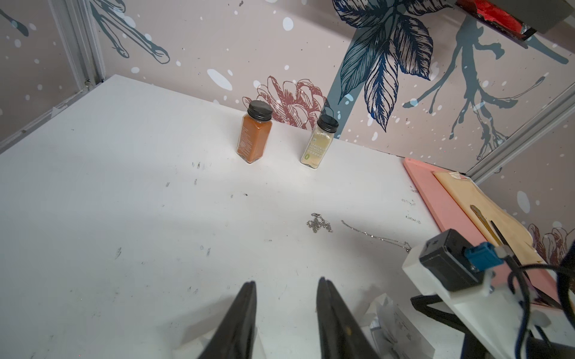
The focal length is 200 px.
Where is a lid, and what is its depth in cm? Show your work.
Pixel: (260, 110)
Opposite edges: (248, 107), (271, 114)
Size in the image = √((271 − 248)² + (114 − 107)²) = 24 px
Real size ≈ 4.1 cm
Depth = focal length × real size ÷ size in the image = 200 × 4.1 ÷ 24 = 34.2 cm
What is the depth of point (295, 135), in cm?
53.8
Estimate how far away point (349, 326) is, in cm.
6.6
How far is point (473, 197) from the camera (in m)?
0.601
